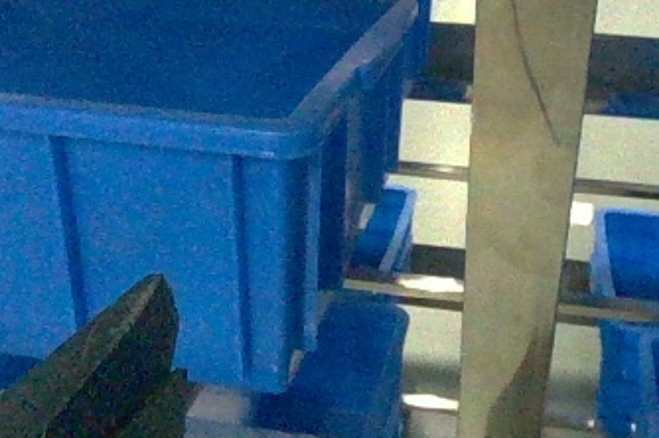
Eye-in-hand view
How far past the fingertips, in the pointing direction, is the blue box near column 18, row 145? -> 27.4cm
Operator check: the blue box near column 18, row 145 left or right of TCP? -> left
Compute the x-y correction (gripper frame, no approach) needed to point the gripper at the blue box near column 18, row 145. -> left 22.6cm; down 16.1cm
